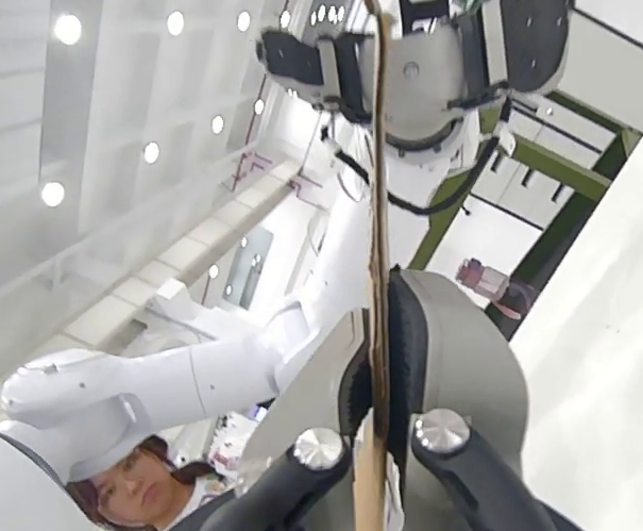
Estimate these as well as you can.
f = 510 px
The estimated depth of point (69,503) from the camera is 0.47 meters.
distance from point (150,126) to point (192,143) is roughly 0.94 meters
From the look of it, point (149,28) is 5.65 meters from the camera.
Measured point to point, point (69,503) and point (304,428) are 0.48 meters apart.
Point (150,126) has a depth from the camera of 6.32 meters.
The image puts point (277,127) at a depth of 7.83 meters.
